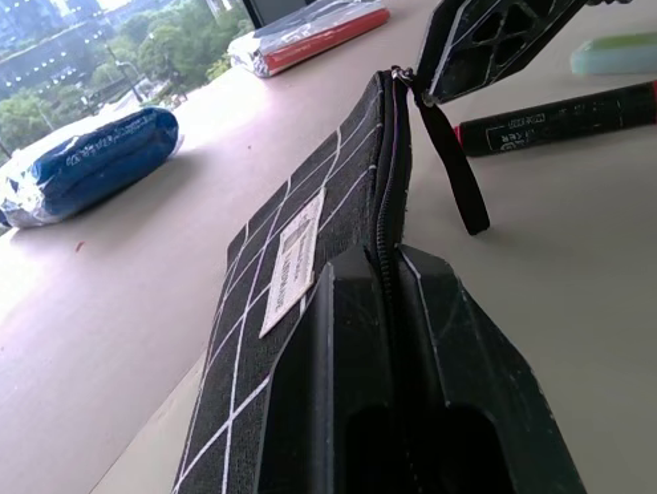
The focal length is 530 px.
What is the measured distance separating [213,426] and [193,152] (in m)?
0.349

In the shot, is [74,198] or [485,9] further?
[74,198]

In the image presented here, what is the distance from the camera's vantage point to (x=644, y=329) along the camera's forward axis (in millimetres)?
149

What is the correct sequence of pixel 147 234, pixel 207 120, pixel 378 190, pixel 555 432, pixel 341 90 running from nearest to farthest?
pixel 555 432, pixel 378 190, pixel 147 234, pixel 341 90, pixel 207 120

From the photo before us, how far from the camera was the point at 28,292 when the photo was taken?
0.355m

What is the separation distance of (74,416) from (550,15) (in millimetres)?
235

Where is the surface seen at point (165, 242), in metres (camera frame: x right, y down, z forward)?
(-0.102, -0.003, 0.332)

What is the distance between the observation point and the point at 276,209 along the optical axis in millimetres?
221

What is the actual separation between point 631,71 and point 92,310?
317mm

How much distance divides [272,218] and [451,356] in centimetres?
16.1

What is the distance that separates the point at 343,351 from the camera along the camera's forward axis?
6.6cm

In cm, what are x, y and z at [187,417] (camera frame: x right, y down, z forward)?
(-5.2, 6.4, 19.7)

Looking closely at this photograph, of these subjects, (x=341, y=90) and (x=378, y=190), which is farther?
(x=341, y=90)

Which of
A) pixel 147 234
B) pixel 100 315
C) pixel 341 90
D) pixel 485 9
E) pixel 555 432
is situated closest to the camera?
pixel 555 432

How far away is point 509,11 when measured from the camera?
15.1 centimetres

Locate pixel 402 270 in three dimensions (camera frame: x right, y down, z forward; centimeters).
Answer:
(1.2, 0.4, 8.6)

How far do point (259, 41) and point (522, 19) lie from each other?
1.562 ft

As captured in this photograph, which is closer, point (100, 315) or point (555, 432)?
point (555, 432)

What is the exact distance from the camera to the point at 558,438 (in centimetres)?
6.1

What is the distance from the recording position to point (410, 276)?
81 mm

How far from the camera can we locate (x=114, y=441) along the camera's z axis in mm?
202

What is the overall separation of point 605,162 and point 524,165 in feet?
0.114

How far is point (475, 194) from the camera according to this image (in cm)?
20.4
